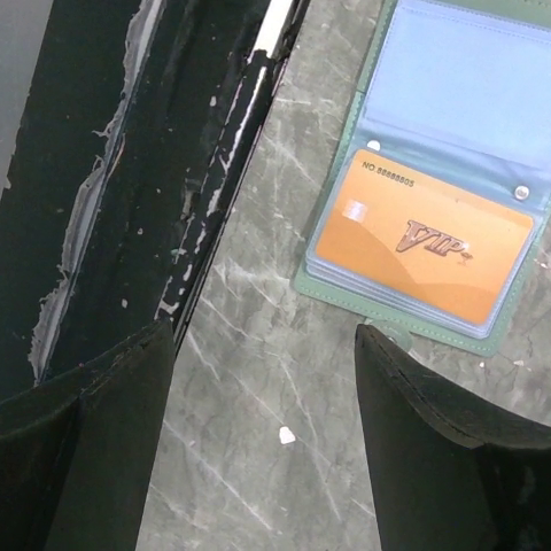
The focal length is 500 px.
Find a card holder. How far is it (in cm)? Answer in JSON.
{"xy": [484, 75], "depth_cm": 22.0}
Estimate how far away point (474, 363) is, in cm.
24.9
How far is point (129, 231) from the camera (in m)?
0.270
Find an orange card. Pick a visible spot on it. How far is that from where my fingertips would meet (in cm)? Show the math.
Where the fingertips would meet: at (260, 335), depth ≈ 14.9 cm
Orange card: at (418, 234), depth ≈ 23.1 cm
Forward = object depth - fingertip depth = 23.1 - 14.9 = 8.2 cm
Right of the fingertips ≈ 7.0 cm
Down from the fingertips ≈ -3.6 cm
Straight-line distance = sqrt(forward^2 + right^2 + down^2) = sqrt(8.2^2 + 7.0^2 + (-3.6)^2) = 11.4 cm
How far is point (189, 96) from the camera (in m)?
0.253
